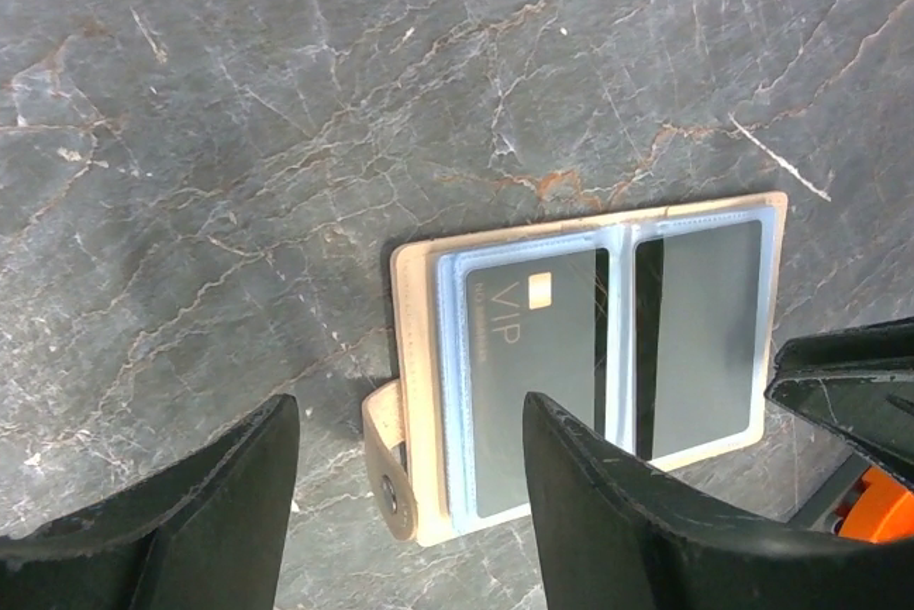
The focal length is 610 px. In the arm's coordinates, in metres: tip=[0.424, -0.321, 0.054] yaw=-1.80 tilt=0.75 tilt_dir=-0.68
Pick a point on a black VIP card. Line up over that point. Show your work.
Black VIP card: pixel (537, 299)
Spot straight below the gripper: (360, 367)
Error right in the picture ≈ 0.056 m
Error up in the picture ≈ 0.018 m
Picture right, in the arm's axes = (cos(yaw), sin(yaw)) = (cos(-1.80), sin(-1.80)) = (-0.227, -0.974)
Picture up, in the arm's axes = (-sin(yaw), cos(yaw)) = (0.974, -0.227)
Move = error right × picture right + error up × picture up = 0.056 × (-0.227, -0.974) + 0.018 × (0.974, -0.227) = (0.005, -0.059) m
Target = tip + move = (0.424, -0.321) + (0.005, -0.059) = (0.429, -0.380) m
Distance to move = √(0.005² + (-0.059)²) = 0.059 m
Already lined up (within 0.02 m)? 0.059 ≥ 0.02, so no
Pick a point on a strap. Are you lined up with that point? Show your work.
Strap: pixel (383, 402)
Spot straight below the gripper: (360, 367)
Error right in the picture ≈ 0.007 m
Error up in the picture ≈ -0.012 m
Picture right, in the arm's axes = (cos(yaw), sin(yaw)) = (cos(-1.80), sin(-1.80)) = (-0.227, -0.974)
Picture up, in the arm's axes = (-sin(yaw), cos(yaw)) = (0.974, -0.227)
Move = error right × picture right + error up × picture up = 0.007 × (-0.227, -0.974) + (-0.012) × (0.974, -0.227) = (-0.013, -0.004) m
Target = tip + move = (0.424, -0.321) + (-0.013, -0.004) = (0.411, -0.325) m
Distance to move = √((-0.013)² + (-0.004)²) = 0.014 m
Lined up (within 0.02 m)? 0.014 < 0.02, so yes
